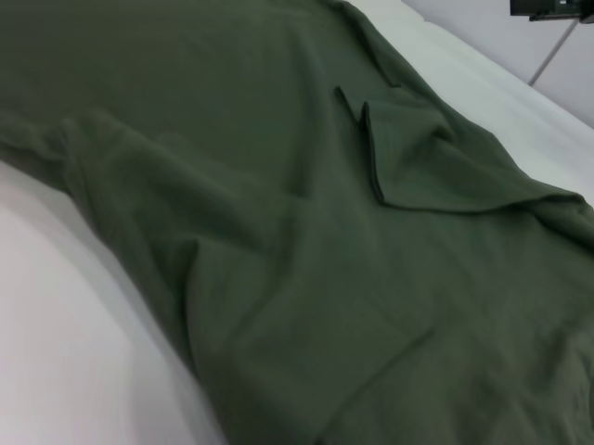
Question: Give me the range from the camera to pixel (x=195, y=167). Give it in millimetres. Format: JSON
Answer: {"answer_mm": 299}

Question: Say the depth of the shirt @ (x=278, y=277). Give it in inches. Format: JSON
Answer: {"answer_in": 10.7}

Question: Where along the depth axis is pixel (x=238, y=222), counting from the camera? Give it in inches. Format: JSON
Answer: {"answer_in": 10.8}

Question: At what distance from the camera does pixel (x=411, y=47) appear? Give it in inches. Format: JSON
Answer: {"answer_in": 28.7}

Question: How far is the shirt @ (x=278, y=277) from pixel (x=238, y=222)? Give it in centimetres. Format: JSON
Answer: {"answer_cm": 3.4}

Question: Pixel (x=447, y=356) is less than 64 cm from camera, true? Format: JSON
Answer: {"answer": true}

